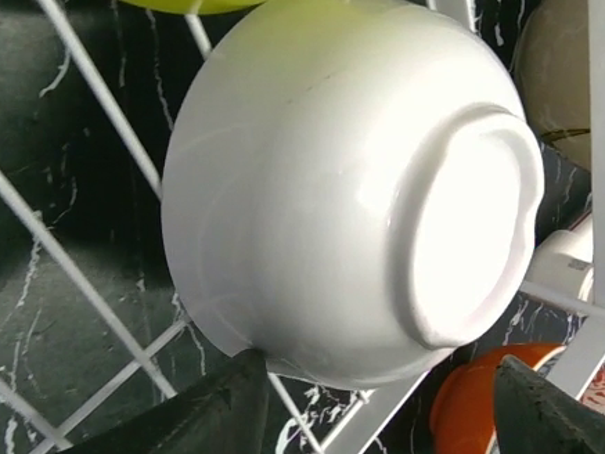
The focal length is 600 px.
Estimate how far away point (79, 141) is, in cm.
16.3
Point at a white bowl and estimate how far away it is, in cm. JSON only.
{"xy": [355, 172], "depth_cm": 11.8}
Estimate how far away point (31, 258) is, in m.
0.16
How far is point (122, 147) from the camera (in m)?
0.17
